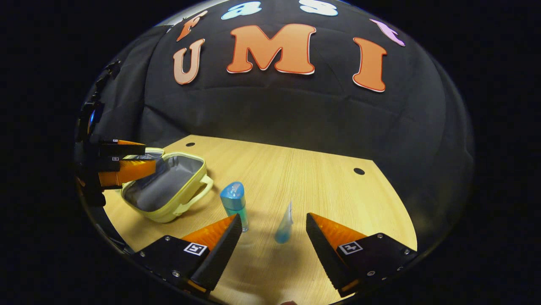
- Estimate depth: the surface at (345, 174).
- approximately 47.5 cm
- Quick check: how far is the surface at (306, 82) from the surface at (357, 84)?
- approximately 21.2 cm
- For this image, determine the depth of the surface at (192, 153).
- approximately 57.0 cm
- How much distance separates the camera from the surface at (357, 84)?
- approximately 38.6 cm
